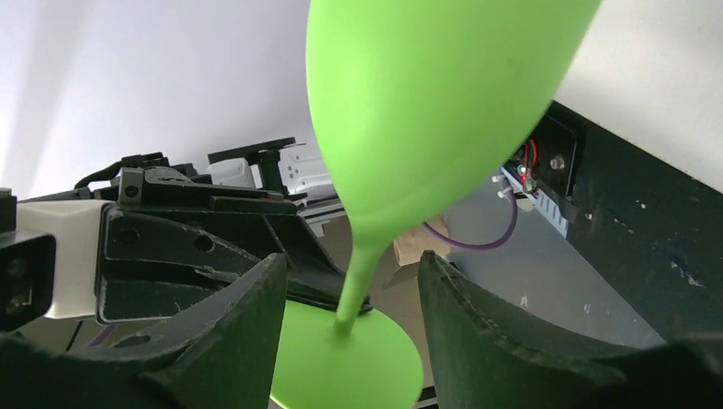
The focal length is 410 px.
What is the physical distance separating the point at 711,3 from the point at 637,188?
0.127 m

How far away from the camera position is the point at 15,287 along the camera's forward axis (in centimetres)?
16.9

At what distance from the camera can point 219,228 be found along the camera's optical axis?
0.703 feet

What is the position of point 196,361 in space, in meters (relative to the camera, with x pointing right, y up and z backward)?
(-0.026, -0.025, -0.062)

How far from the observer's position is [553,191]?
0.411 metres

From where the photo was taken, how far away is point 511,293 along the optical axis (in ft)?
1.908

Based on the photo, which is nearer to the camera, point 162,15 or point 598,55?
point 598,55

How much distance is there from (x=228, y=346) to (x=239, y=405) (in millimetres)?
16

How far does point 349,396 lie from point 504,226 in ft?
1.512

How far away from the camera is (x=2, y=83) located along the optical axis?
0.604 m

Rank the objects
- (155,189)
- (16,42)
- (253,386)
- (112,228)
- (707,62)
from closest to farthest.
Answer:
(253,386) < (112,228) < (155,189) < (707,62) < (16,42)

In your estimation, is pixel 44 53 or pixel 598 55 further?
pixel 44 53

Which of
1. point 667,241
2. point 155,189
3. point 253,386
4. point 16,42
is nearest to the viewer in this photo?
point 253,386

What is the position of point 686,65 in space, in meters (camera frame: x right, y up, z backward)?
(0.196, 0.084, -0.243)

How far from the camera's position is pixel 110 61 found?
61.5 cm

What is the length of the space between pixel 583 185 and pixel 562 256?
9.4 cm

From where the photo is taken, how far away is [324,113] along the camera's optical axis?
0.380 feet

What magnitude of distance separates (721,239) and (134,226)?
1.082 feet

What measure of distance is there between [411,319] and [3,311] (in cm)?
295.8

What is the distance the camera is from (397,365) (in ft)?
0.533

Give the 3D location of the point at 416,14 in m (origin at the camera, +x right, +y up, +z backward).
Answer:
(0.012, 0.043, -0.091)

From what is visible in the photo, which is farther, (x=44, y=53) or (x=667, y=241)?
(x=44, y=53)

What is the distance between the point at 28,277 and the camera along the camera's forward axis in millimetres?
174
